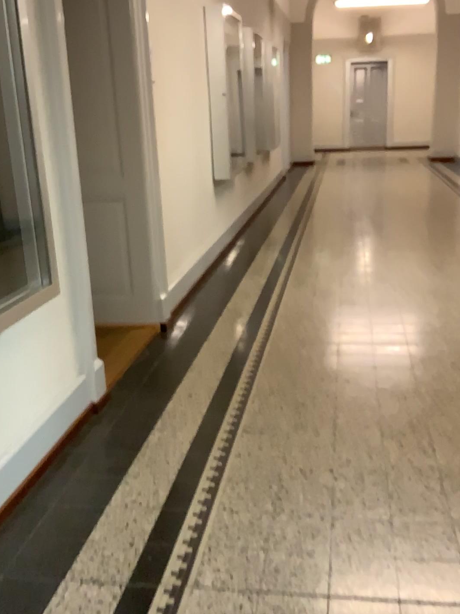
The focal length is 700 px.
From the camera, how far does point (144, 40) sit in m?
4.19

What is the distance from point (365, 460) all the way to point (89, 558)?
3.75 feet

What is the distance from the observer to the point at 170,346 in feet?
13.9

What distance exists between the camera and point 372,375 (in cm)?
364

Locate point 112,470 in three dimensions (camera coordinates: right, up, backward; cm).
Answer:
(-47, -65, -280)

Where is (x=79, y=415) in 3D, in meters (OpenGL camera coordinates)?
(-0.68, -0.49, -3.20)

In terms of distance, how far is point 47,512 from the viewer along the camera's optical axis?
2.51 meters

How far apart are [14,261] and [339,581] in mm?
1491

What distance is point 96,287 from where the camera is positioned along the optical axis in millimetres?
4446

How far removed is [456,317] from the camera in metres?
4.50

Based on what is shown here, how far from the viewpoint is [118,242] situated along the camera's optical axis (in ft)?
14.3

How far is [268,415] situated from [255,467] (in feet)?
1.61

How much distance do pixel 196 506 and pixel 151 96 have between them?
106 inches

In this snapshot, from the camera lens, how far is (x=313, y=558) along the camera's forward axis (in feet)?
7.20

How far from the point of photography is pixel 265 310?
4.85 meters

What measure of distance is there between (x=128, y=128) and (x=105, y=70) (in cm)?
35

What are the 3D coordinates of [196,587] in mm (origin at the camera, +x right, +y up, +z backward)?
(-99, -834, -2090)
